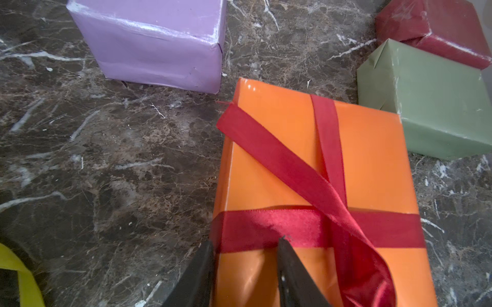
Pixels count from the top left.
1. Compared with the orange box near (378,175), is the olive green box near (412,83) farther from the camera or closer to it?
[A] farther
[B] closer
A
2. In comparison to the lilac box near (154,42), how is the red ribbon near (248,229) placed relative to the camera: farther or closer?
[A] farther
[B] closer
B
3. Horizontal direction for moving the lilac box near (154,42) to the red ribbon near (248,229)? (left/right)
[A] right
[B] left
A
